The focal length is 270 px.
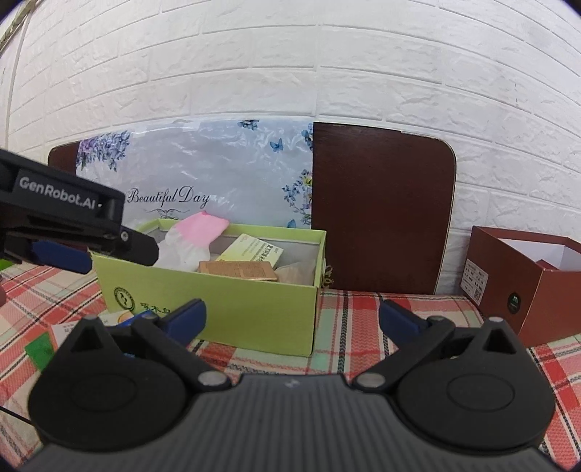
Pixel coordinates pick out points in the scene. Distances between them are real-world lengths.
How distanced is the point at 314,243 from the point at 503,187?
0.337m

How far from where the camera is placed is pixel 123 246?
0.121m

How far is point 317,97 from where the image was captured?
357 millimetres

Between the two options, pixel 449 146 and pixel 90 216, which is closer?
pixel 90 216

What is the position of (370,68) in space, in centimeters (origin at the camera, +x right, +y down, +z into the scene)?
(11.7, -24.7, 33.1)

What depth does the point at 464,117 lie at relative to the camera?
0.326m

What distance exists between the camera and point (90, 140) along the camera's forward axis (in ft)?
1.340

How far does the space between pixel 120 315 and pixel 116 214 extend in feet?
0.788

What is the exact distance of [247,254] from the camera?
1.143ft

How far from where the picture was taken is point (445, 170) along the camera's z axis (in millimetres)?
335

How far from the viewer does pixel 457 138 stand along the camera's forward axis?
13.31 inches

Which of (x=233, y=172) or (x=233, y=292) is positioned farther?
(x=233, y=172)

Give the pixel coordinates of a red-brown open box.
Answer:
(526, 283)

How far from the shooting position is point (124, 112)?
1.314 ft

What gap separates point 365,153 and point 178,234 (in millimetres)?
286

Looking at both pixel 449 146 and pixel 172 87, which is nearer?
pixel 449 146

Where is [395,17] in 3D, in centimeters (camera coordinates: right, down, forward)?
(16.3, -34.3, 29.5)

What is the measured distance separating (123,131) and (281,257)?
0.367m
